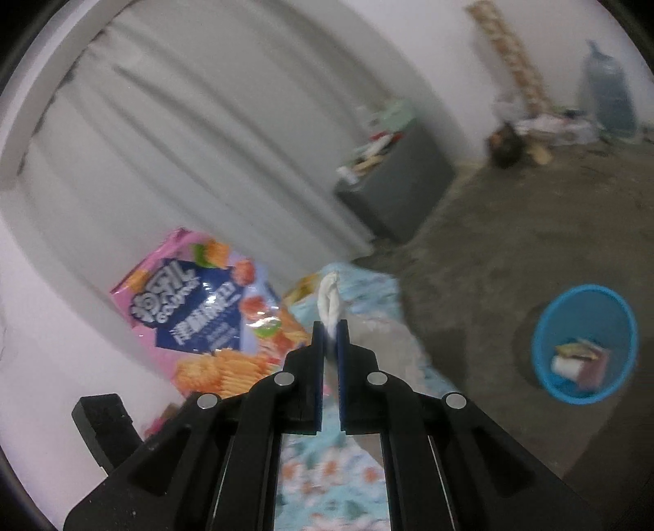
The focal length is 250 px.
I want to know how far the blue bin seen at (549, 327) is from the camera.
Around 368 mm

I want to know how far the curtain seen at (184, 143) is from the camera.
Around 919 mm

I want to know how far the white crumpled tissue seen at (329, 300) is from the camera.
Around 131 mm

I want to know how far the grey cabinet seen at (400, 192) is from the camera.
Around 1170 mm

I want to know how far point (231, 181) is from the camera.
Around 1060 mm

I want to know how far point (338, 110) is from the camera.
Around 1250 mm

